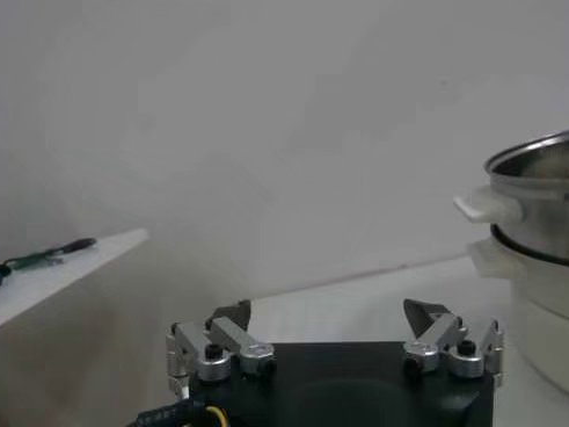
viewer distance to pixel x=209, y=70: 70.5 cm
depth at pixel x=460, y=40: 62.7 cm
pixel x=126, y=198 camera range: 79.1 cm
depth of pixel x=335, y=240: 74.1 cm
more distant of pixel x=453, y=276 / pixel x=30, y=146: Pixel x=30, y=146
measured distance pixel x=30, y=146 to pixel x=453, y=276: 85.5 cm
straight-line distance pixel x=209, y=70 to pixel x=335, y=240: 39.5 cm
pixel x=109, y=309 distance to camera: 86.4 cm
